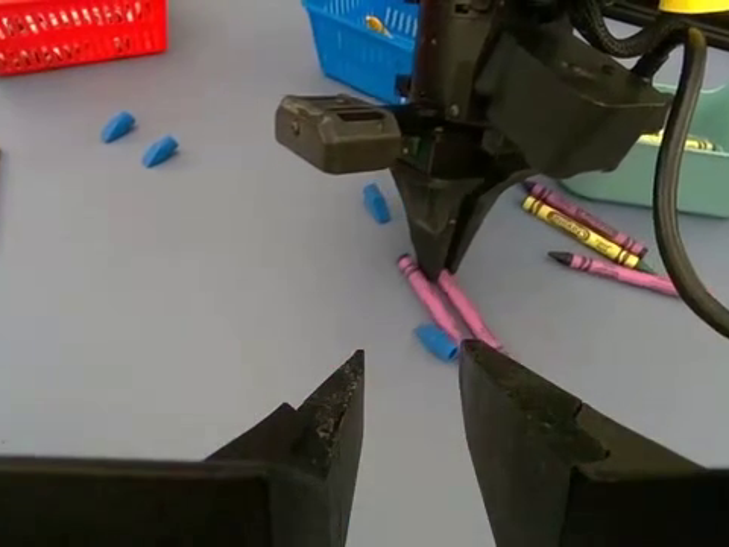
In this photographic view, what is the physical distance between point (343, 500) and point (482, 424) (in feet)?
0.094

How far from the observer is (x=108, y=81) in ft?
1.187

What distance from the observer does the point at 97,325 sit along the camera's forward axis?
0.249 metres

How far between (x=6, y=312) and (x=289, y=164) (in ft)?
0.598

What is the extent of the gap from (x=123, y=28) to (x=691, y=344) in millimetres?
433

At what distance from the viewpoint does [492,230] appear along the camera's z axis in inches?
12.32

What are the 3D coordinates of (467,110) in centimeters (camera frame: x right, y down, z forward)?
(4.5, -7.2, 21.9)

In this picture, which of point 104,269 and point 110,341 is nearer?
point 110,341

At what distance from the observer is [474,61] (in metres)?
0.210

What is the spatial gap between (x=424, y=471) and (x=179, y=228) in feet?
0.631

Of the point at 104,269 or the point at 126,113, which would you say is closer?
the point at 104,269

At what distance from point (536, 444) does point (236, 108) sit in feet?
1.130

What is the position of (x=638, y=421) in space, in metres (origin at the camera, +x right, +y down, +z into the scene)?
(0.138, 0.075, 0.249)

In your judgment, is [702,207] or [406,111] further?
[702,207]

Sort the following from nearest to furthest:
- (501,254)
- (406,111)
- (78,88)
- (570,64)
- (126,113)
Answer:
(570,64)
(406,111)
(501,254)
(126,113)
(78,88)

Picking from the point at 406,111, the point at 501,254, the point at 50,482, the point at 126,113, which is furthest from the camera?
the point at 126,113

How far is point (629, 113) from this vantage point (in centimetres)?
17.9

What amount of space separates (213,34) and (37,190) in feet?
0.662

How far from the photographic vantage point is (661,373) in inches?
10.48

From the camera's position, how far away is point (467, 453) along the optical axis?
0.756 ft

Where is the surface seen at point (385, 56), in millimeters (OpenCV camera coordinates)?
(14, -148, 338)

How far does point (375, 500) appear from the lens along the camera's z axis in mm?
215

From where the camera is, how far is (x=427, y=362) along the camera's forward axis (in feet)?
0.838
